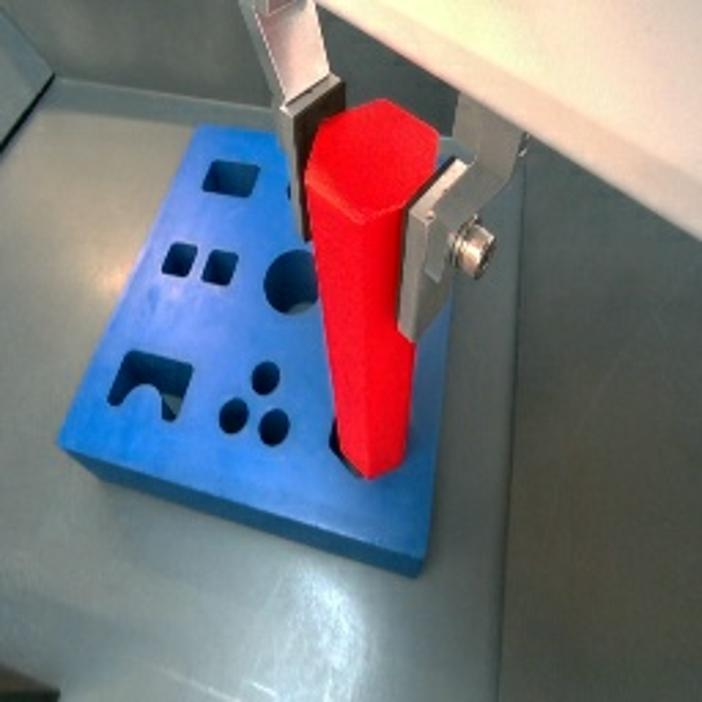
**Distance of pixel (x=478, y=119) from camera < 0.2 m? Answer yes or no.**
Yes

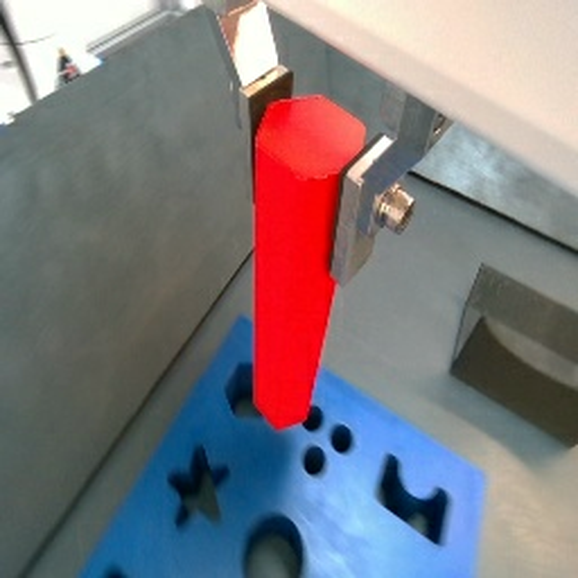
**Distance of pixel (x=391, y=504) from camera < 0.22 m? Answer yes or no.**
No

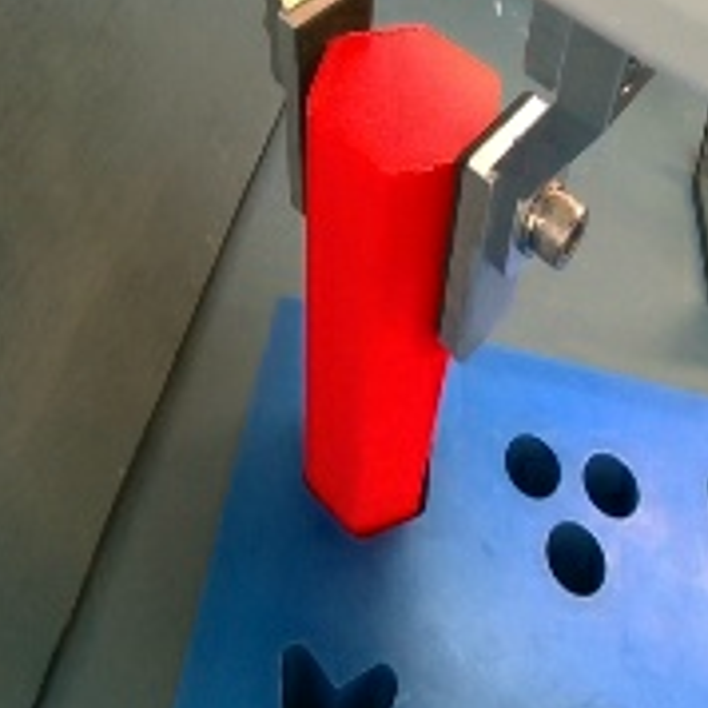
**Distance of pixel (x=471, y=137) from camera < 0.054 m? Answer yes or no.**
No

